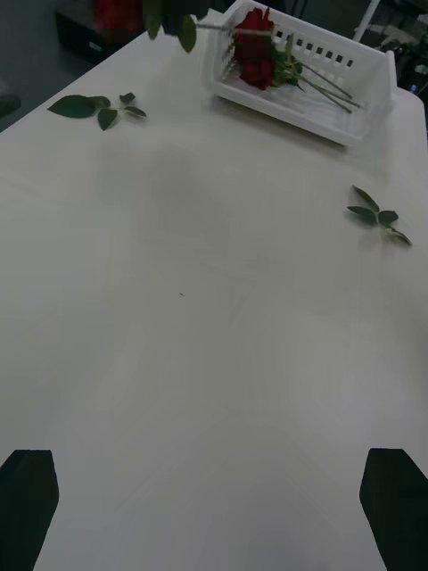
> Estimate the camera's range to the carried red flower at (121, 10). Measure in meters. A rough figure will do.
0.43
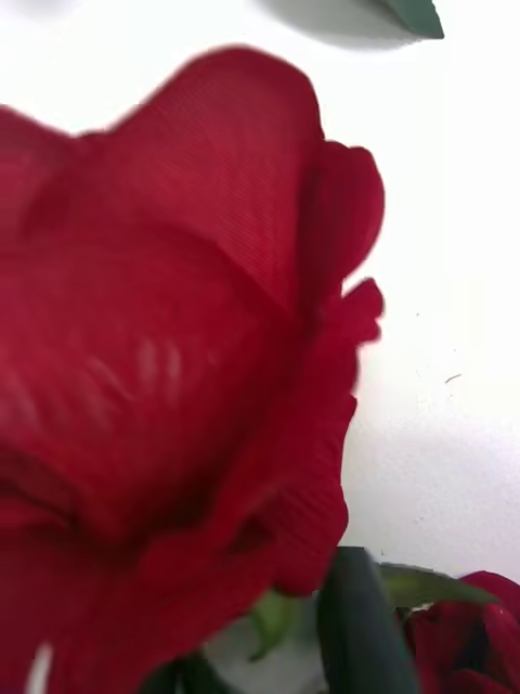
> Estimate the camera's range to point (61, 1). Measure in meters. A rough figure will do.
0.10
